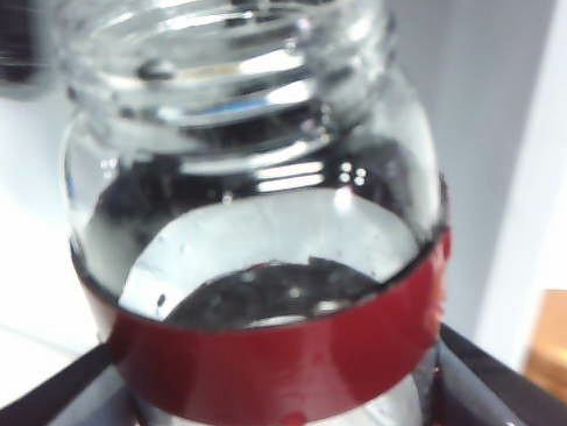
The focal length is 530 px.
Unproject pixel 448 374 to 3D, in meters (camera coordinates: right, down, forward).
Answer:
(0.028, 0.027, 0.091)

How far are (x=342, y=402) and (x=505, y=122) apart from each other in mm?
69

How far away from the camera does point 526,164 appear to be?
0.110m

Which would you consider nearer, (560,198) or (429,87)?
(560,198)

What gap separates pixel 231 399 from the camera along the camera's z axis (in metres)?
0.076

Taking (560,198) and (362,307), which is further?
(560,198)

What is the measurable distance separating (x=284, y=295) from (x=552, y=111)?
0.069 metres

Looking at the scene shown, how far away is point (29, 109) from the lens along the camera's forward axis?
211 mm

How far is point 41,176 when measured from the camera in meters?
0.232

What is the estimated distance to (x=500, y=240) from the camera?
0.121 meters

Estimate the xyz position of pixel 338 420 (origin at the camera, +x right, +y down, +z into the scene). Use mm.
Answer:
(8, 31, 80)

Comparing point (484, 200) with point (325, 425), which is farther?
point (484, 200)

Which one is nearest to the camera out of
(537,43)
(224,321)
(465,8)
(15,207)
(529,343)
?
(224,321)

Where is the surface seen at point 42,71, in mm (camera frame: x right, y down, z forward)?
(-76, -45, 165)

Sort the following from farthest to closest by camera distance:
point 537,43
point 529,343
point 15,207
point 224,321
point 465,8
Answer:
point 15,207, point 529,343, point 465,8, point 537,43, point 224,321

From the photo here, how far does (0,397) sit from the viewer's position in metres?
0.229

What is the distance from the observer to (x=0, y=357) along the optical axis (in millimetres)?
235

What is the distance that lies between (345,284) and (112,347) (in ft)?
0.130

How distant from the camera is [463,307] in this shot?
141 mm

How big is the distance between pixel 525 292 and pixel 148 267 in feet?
0.302

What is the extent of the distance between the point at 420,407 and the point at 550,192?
0.054 m

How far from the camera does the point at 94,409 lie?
86mm

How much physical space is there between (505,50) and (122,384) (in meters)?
0.098
